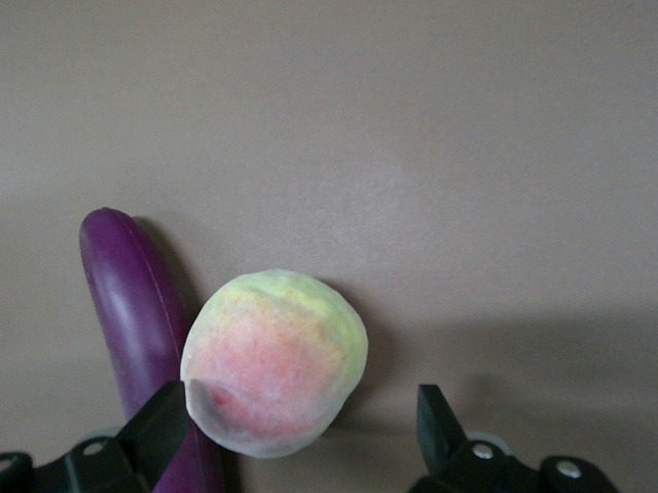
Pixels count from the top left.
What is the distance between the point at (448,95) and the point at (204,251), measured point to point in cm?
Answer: 15.6
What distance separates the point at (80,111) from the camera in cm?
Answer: 26.2
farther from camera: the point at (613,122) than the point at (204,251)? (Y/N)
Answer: N
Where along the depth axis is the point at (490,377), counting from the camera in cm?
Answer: 18.3
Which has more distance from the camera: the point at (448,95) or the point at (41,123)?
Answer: point at (41,123)
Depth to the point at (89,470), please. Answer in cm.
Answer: 9.8
